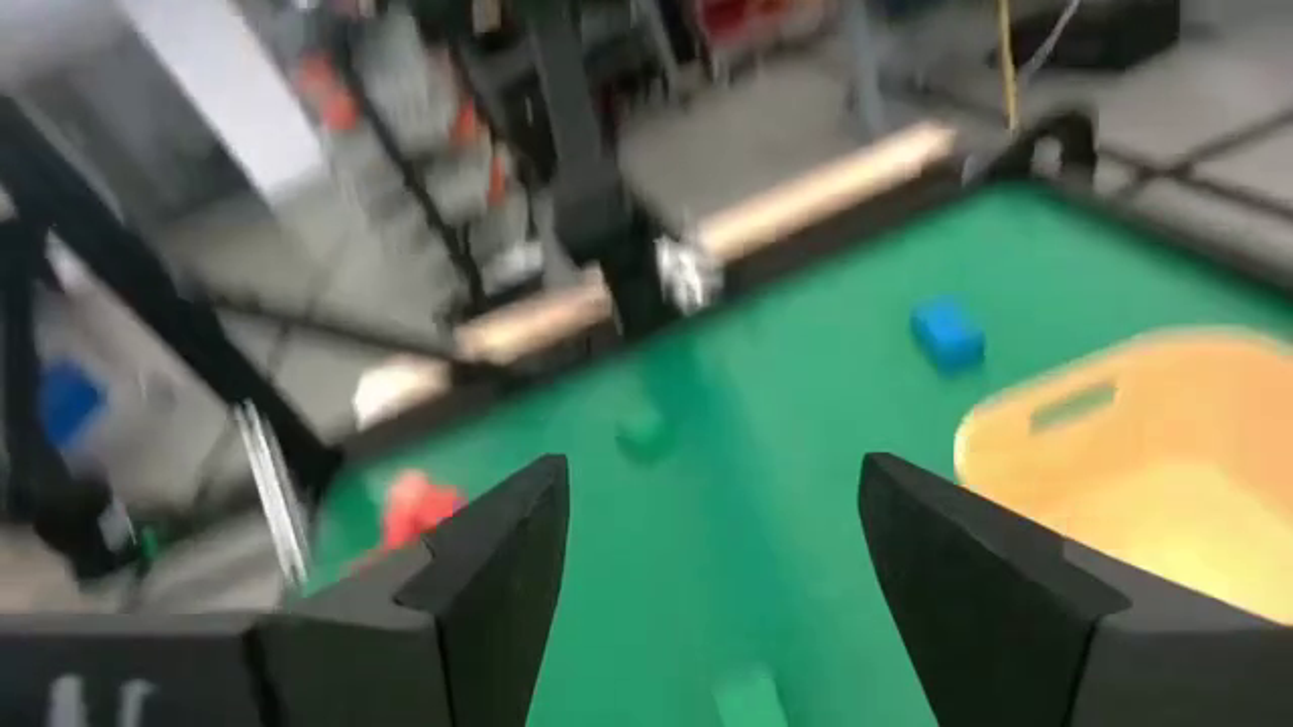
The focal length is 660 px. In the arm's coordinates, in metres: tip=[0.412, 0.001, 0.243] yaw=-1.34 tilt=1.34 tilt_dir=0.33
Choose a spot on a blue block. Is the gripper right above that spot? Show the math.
Blue block: at (950, 336)
Where the gripper would land: below the picture
Error right in the picture ~ 0.121 m
Error up in the picture ~ 0.306 m
Picture right, in the arm's axes = (cos(yaw), sin(yaw)) = (cos(-1.34), sin(-1.34)) = (0.229, -0.973)
Picture up, in the arm's axes = (-sin(yaw), cos(yaw)) = (0.973, 0.229)
Move = error right * picture right + error up * picture up = 0.121 * (0.229, -0.973) + 0.306 * (0.973, 0.229) = (0.325, -0.048) m
Goal = tip + move = (0.412, 0.001) + (0.325, -0.048) = (0.737, -0.047) m
Distance to move = sqrt(0.325**2 + (-0.048)**2) = 0.329 m
Lined up (within 0.02 m)? 0.329 >= 0.02, so no
